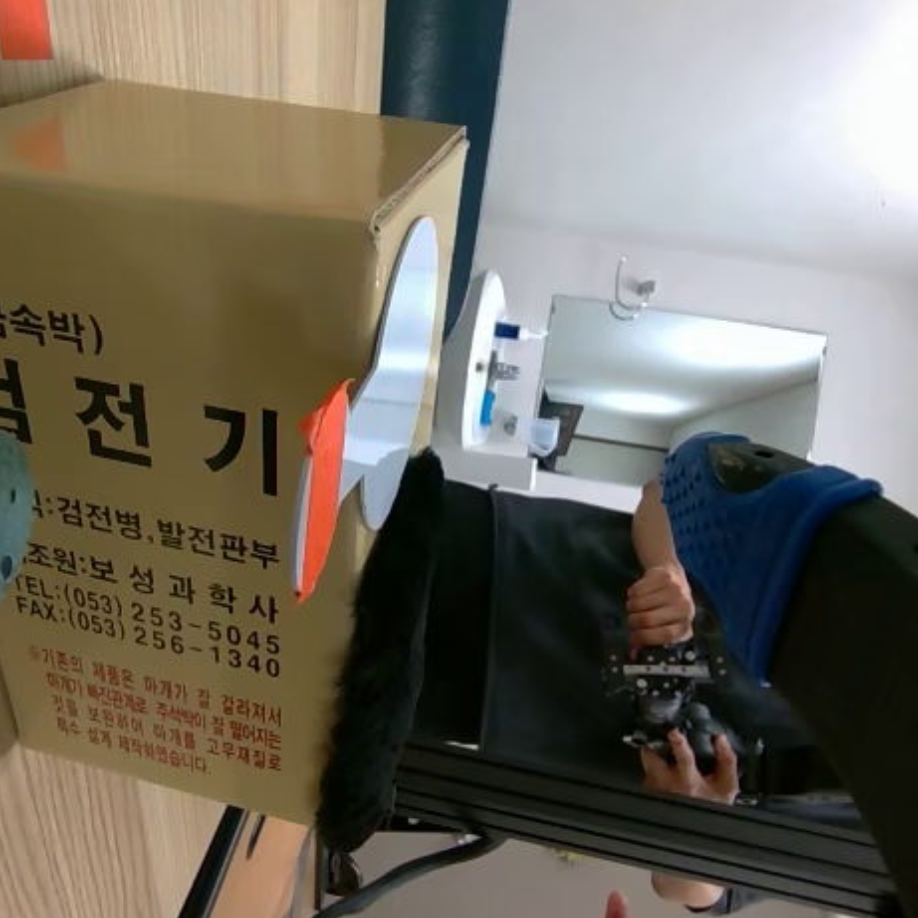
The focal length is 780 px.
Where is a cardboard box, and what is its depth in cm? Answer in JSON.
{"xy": [144, 271], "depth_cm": 14.5}
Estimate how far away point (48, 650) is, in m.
0.21
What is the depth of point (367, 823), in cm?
21.0
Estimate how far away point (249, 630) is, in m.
0.19
